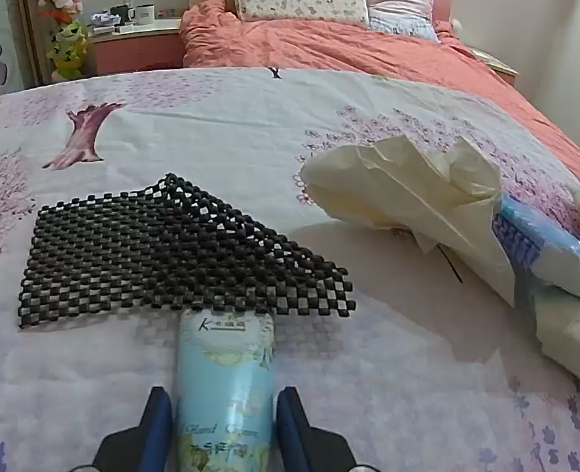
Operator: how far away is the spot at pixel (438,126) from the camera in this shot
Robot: 31.9 cm
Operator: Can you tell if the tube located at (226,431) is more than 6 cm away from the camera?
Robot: yes
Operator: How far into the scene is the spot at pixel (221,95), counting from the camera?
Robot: 30.4 cm
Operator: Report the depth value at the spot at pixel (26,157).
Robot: 21.9 cm
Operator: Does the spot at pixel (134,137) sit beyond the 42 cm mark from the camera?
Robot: no
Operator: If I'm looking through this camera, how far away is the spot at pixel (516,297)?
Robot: 17.8 cm
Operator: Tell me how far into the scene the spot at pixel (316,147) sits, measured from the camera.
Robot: 25.3 cm
